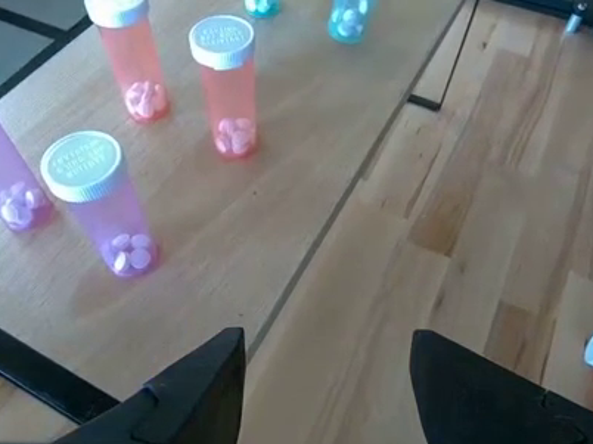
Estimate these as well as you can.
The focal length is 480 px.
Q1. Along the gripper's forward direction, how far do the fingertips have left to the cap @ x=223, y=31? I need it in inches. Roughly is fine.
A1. 5 inches

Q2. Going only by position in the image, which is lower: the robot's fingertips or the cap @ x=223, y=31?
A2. the robot's fingertips

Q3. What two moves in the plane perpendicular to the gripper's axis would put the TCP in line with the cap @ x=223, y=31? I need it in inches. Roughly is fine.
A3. 2 inches left / 3 inches up

